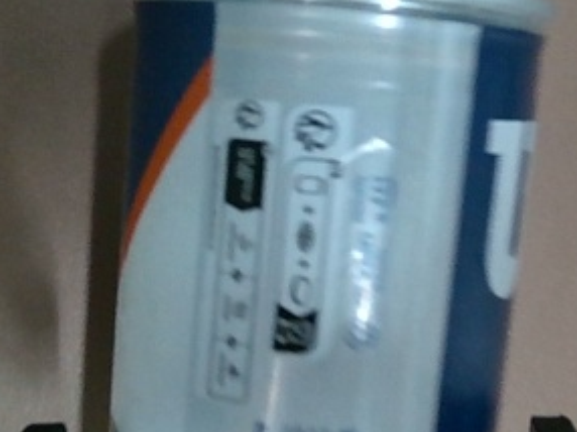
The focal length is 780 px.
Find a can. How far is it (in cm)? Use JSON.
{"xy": [333, 126], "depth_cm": 12.0}
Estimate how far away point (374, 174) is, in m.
0.12
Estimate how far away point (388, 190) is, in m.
0.12
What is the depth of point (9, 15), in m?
0.17
